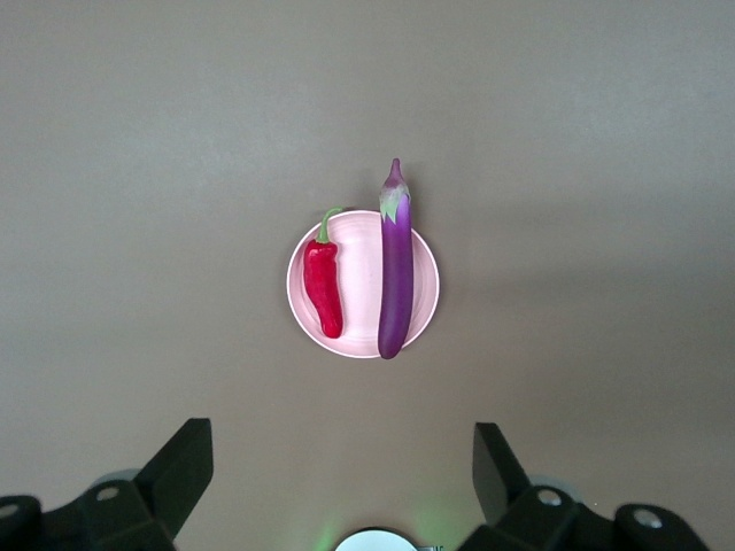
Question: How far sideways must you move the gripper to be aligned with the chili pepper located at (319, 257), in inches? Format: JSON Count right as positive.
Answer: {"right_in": -2.1}

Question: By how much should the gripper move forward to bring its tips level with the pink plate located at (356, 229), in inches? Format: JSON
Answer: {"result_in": 16.9}

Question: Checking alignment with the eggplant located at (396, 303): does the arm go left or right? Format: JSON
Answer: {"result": "right"}

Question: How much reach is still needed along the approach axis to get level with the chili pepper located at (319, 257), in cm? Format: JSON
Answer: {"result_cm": 39.6}

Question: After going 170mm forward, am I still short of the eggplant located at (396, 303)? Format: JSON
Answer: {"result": true}

